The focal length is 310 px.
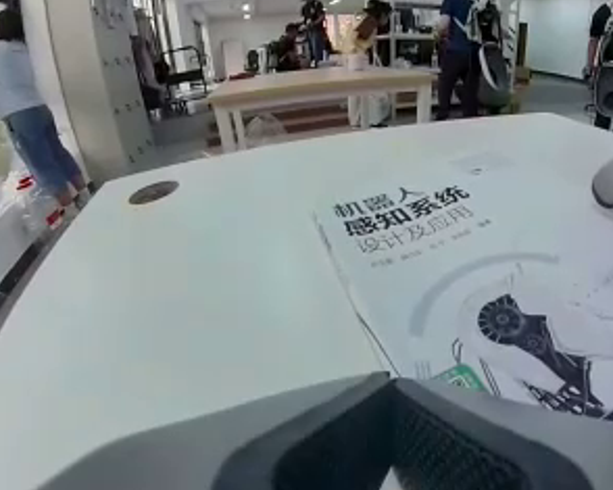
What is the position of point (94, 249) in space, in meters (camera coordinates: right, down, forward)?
(-0.187, 0.006, 0.266)

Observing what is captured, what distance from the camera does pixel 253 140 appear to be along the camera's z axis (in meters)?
2.520

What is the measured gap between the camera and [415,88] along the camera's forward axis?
1279 mm

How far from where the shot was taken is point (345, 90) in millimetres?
1246

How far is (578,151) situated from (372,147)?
0.297 meters

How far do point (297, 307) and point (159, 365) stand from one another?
0.078m

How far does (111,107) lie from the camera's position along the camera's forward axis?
249.1cm

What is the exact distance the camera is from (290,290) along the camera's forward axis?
18.8cm

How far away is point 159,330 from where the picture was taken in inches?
7.04

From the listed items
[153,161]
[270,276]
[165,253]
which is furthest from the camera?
[153,161]

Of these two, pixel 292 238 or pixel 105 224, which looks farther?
pixel 105 224

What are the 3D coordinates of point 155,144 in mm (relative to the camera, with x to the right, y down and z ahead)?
(-1820, -1142, 3600)

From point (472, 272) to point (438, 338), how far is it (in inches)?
2.00

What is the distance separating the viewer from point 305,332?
160 millimetres

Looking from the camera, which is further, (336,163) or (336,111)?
(336,111)

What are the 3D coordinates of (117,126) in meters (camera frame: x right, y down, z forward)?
(-1.708, -1.005, 2.599)

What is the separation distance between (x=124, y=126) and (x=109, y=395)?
3236 mm

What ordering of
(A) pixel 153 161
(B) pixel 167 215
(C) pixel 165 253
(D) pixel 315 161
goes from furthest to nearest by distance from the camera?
1. (A) pixel 153 161
2. (D) pixel 315 161
3. (B) pixel 167 215
4. (C) pixel 165 253

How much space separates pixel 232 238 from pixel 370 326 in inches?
5.38

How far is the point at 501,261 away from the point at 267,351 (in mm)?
138

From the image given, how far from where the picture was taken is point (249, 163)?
1.264 feet

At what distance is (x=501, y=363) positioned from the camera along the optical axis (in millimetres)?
113

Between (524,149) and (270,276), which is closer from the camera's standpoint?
(270,276)
